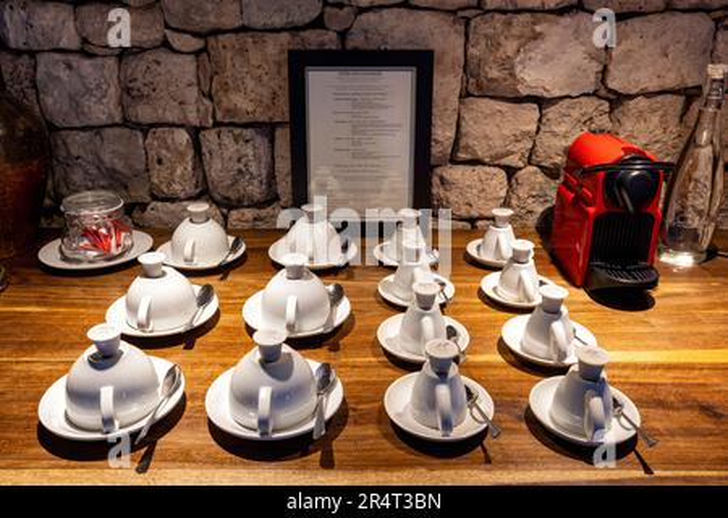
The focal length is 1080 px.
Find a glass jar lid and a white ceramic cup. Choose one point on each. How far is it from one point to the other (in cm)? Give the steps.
Glass jar lid: at (93, 203), depth: about 172.8 cm
White ceramic cup: at (110, 384), depth: about 123.5 cm
Offset across the image: about 27.4 cm
Depth offset = 172.8 - 123.5 = 49.3 cm
Straight-line distance = sqrt(offset across the image^2 + depth offset^2) = sqrt(27.4^2 + 49.3^2) = 56.4 cm
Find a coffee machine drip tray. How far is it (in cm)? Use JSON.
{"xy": [622, 275], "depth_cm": 154.3}
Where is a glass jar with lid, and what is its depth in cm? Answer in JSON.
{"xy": [94, 227], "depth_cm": 166.8}
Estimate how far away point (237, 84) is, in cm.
175.1
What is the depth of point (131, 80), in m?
1.750
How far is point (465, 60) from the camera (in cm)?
174.2
